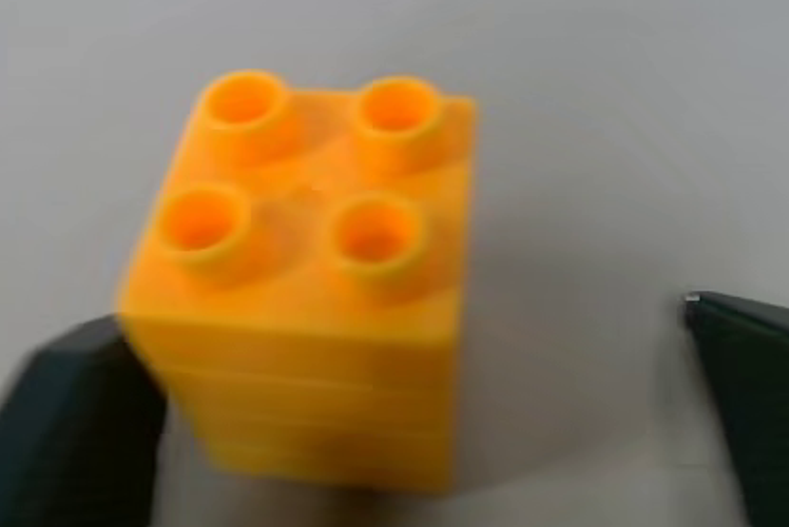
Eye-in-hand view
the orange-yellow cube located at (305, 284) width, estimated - 31 millimeters.
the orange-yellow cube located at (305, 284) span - 46 millimeters.
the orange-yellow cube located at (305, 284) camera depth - 69 millimeters.
